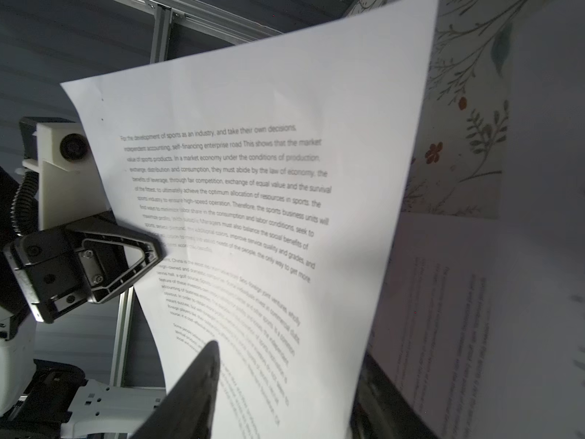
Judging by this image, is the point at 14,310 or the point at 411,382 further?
the point at 14,310

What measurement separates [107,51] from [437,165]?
731 mm

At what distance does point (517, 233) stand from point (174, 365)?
271 millimetres

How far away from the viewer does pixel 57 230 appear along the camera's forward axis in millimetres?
180

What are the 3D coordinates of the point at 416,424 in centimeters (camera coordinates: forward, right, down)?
(6.1, 3.0, 4.6)

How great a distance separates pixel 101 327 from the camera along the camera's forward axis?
679 mm

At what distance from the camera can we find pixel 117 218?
0.188 m

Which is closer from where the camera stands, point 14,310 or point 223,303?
point 223,303

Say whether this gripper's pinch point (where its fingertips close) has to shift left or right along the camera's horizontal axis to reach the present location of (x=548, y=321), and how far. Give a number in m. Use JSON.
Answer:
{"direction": "right", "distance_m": 0.126}

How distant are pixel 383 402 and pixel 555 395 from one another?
4.25 inches

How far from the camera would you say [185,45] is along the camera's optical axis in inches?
23.87

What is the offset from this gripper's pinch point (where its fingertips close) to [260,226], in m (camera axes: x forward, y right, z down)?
(0.030, -0.012, -0.045)

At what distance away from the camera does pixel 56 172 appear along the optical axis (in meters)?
0.181

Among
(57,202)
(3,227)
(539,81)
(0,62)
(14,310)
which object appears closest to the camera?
(539,81)

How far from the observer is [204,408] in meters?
0.076

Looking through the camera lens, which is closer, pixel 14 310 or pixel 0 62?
pixel 14 310

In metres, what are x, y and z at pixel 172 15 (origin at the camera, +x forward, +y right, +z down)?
(0.577, -0.293, -0.464)

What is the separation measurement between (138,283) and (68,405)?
1.153 ft

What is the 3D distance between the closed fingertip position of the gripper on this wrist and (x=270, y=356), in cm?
4.3

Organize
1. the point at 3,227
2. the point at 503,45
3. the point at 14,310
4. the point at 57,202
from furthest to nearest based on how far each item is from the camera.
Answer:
1. the point at 14,310
2. the point at 3,227
3. the point at 57,202
4. the point at 503,45

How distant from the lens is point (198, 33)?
60.9cm

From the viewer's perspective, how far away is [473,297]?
0.513 ft

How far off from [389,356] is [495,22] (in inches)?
9.61

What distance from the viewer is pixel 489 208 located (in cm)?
15.5

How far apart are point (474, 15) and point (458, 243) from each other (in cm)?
16.0

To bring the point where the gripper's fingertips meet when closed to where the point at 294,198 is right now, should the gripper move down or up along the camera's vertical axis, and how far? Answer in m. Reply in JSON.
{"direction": "up", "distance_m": 0.057}

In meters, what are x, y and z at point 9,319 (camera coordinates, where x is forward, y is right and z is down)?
(0.246, -0.294, 0.097)
